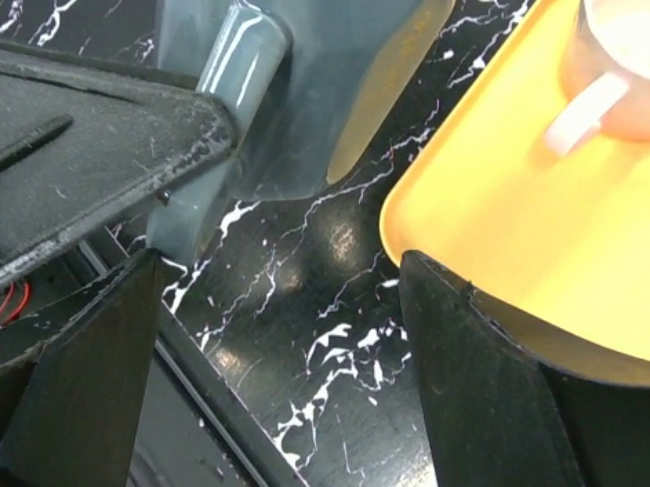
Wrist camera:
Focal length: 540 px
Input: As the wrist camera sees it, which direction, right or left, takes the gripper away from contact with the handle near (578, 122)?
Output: Left.
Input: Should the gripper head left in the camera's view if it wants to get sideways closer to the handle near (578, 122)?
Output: No.
